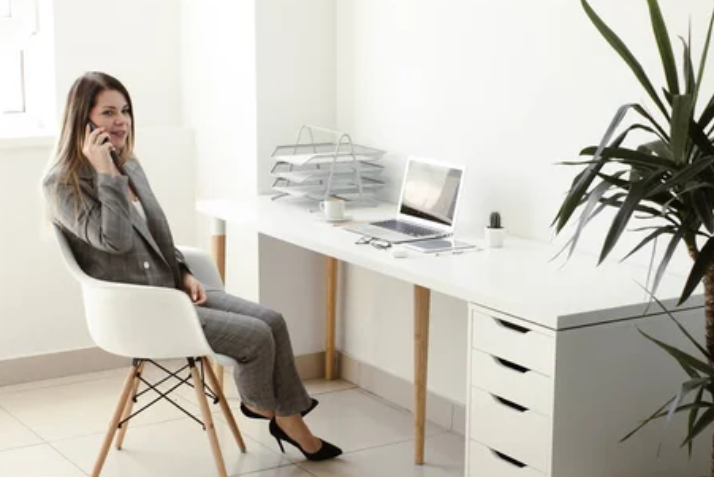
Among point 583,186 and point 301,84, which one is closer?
point 583,186

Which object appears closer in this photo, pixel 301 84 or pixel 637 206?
pixel 637 206

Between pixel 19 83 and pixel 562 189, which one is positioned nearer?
pixel 562 189

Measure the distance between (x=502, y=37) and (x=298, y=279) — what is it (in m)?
1.32

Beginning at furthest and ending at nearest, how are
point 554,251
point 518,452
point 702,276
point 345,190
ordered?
point 345,190, point 554,251, point 518,452, point 702,276

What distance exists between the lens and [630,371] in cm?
319

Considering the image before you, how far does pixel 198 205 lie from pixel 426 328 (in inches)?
40.5

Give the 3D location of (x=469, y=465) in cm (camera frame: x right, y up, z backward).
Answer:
(28, -57, -337)

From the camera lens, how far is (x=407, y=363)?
4.62 metres

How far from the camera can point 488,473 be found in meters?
3.31

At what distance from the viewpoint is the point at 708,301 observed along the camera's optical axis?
2.93 meters

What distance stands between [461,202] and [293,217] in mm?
564

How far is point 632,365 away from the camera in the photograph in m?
3.19

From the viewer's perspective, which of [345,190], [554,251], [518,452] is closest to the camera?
[518,452]

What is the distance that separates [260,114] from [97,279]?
1202 mm

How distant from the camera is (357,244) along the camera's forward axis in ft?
12.8

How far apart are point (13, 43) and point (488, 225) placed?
6.78 ft

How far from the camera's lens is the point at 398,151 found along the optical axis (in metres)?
4.59

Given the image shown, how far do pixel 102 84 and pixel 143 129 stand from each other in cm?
128

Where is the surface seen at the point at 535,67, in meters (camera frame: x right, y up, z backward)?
(0.52, 0.50, -3.90)

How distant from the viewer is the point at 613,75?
3628 millimetres

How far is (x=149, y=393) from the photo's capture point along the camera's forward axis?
477 centimetres

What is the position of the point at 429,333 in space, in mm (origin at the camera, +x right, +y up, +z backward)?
(246, -320, -4497)
